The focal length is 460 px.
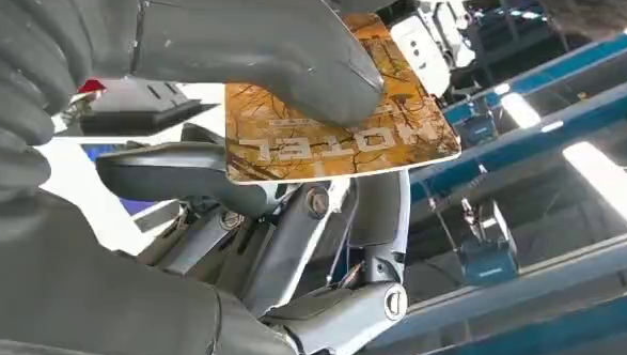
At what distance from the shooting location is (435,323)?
256.7 cm

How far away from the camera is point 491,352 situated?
7.271ft

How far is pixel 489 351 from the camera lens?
221.8 centimetres

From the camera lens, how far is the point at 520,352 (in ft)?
7.094

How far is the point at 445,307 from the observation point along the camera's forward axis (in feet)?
8.256
